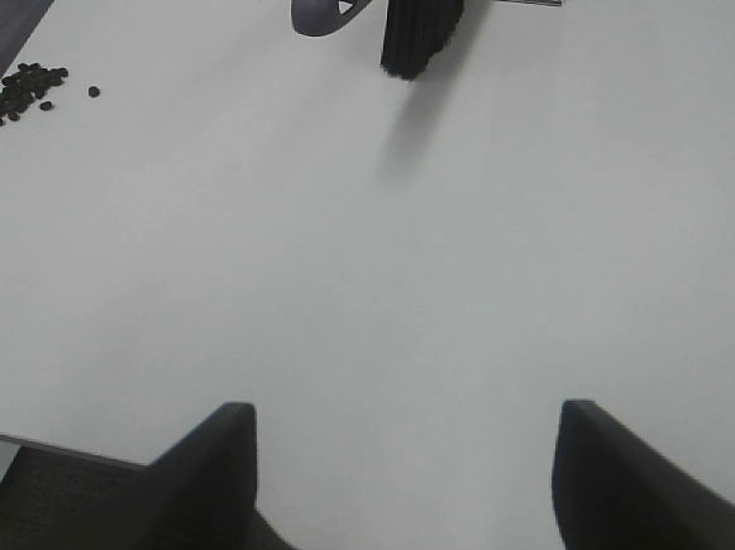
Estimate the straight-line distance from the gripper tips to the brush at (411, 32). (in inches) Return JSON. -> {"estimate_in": 17.2}
